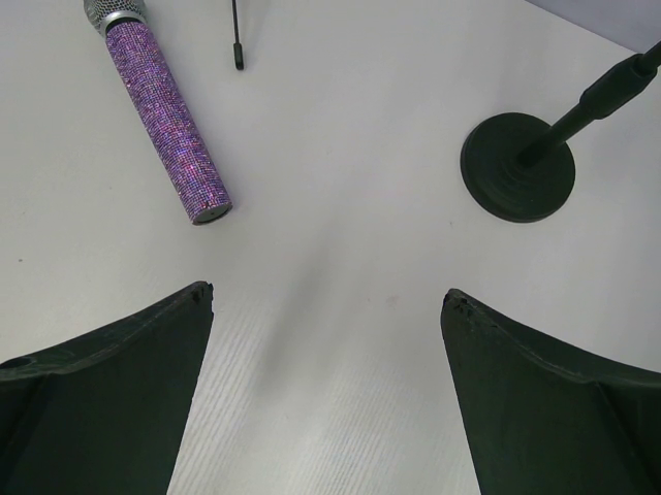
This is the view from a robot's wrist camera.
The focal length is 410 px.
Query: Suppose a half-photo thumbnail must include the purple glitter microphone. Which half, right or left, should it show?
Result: left
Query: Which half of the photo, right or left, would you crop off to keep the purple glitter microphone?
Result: right
